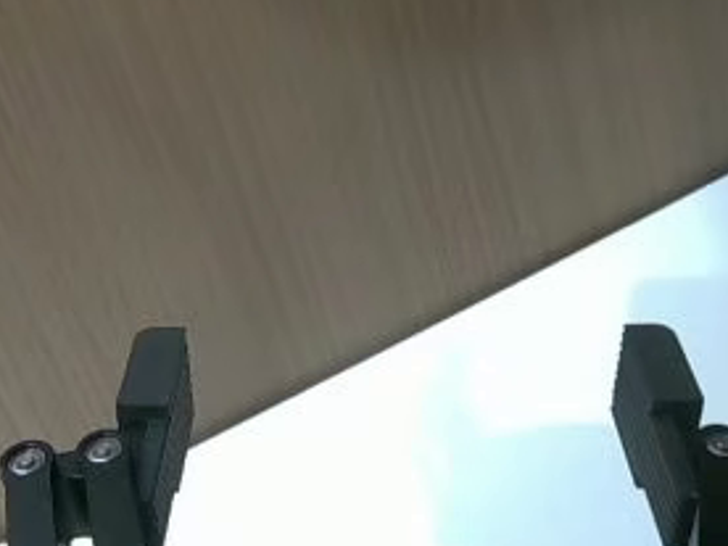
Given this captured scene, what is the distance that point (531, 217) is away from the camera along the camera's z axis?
0.457m

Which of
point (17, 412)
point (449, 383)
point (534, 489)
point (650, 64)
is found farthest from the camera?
point (650, 64)

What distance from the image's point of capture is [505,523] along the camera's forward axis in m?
0.354

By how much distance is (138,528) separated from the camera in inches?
6.25

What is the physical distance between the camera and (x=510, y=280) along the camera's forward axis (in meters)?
0.466

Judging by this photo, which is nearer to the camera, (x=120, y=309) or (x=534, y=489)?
(x=534, y=489)

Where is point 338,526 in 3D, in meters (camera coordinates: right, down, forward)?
(-0.009, 0.087, 0.374)

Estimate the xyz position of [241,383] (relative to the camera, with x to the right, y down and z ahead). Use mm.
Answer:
(-49, 44, 427)

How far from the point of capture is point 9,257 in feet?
1.196

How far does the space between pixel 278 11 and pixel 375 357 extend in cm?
15.7

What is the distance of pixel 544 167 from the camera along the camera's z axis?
45.0cm

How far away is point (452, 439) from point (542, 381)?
0.043 m

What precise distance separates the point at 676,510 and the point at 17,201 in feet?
0.868

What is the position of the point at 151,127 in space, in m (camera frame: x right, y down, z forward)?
(-0.075, -0.052, 0.367)

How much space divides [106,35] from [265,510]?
0.587 ft

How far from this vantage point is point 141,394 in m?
0.174

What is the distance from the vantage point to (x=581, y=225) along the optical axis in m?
0.472

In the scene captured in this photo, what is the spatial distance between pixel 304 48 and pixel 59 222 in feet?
0.355

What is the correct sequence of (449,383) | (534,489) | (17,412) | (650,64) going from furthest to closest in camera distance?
1. (650,64)
2. (449,383)
3. (17,412)
4. (534,489)

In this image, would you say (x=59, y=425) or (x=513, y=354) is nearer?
(x=59, y=425)

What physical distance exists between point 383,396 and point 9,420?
0.143 m

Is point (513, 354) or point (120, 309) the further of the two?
point (513, 354)

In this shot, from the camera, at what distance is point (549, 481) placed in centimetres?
36.3
